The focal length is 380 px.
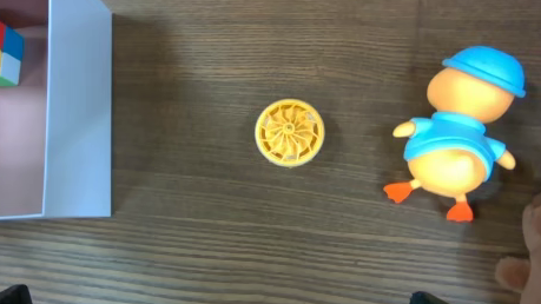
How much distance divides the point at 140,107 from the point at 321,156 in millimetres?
161

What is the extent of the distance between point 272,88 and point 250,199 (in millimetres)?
94

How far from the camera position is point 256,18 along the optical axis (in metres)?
0.334

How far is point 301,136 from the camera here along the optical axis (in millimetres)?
289

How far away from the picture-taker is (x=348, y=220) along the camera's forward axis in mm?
301

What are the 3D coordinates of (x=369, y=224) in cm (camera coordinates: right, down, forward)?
(7.4, 5.5, 30.0)

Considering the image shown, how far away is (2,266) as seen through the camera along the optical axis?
1.031ft

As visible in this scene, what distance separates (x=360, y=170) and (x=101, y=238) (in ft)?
0.728

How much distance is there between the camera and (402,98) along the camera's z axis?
12.36 inches

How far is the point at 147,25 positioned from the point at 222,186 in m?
0.164

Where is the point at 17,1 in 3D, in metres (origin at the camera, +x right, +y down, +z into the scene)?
(-0.212, -0.127, 0.300)

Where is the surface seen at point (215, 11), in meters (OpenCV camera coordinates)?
(-0.050, -0.125, 0.339)

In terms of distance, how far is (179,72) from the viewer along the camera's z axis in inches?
13.05

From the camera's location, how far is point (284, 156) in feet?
0.945

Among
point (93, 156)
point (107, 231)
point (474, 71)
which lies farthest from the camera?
point (107, 231)

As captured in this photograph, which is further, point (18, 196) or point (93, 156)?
point (18, 196)

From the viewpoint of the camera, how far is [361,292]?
0.292m

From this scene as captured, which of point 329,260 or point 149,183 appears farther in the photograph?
point 149,183

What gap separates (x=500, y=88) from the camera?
10.40 inches

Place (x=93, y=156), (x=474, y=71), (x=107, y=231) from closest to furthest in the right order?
(x=474, y=71) < (x=93, y=156) < (x=107, y=231)

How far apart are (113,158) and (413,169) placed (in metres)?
0.240

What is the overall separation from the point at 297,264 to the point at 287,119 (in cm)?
11.2

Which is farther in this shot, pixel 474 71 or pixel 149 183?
pixel 149 183
